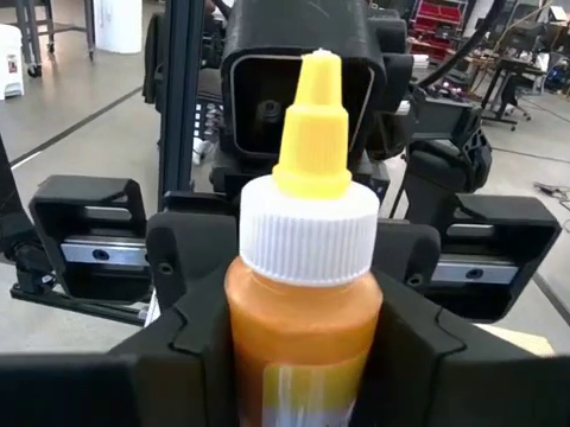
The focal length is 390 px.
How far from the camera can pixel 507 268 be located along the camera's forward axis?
0.148 meters

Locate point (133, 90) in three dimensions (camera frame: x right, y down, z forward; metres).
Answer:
(-1.747, -1.415, 4.323)

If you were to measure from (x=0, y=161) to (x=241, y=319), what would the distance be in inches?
25.28

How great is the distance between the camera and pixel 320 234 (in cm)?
6.7

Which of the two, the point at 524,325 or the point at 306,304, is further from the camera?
the point at 524,325

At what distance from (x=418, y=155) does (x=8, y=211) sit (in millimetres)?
598

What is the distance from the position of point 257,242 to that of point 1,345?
1.852 meters

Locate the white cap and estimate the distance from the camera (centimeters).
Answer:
(309, 234), 6.7 centimeters

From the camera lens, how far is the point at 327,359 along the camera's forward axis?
7.3 centimetres

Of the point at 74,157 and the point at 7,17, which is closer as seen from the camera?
the point at 74,157

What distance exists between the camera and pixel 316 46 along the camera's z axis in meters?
0.115

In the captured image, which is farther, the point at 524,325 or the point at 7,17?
the point at 7,17

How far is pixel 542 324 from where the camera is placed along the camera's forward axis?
2283mm

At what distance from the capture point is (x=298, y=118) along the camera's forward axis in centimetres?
6.9

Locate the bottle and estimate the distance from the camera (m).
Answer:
[304,298], 0.072 m

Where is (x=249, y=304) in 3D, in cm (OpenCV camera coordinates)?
(-0.7, 1.7, 7.3)

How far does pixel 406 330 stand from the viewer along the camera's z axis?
7.1 centimetres

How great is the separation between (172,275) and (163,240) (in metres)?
0.013

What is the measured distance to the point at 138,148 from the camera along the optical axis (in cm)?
313.4
